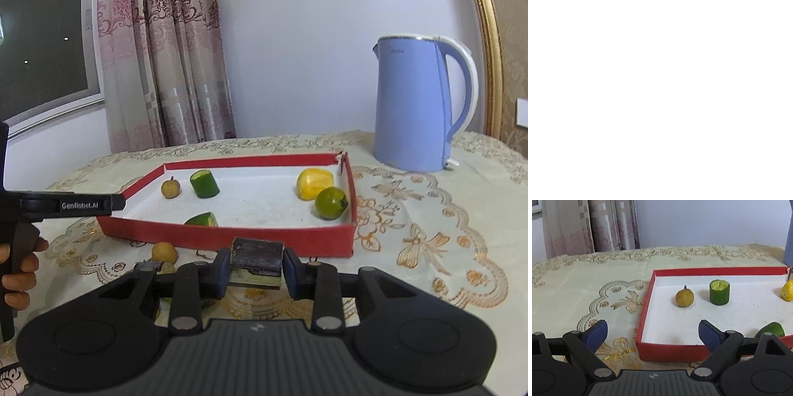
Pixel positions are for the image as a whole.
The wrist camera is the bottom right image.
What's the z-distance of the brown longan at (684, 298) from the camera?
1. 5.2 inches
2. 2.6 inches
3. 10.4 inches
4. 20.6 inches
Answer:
3.
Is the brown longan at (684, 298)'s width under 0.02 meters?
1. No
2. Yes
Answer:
1.
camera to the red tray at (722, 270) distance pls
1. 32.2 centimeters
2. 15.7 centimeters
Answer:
1.
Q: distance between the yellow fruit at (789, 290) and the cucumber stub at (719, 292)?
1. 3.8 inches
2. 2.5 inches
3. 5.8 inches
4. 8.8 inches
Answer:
3.
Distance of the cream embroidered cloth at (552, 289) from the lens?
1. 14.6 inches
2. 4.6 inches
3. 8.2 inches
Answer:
1.
